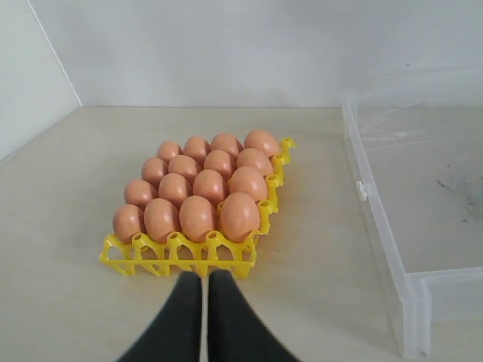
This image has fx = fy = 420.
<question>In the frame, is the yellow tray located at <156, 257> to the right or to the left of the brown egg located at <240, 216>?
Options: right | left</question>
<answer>left</answer>
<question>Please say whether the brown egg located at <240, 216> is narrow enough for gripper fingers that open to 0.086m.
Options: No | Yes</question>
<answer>Yes</answer>
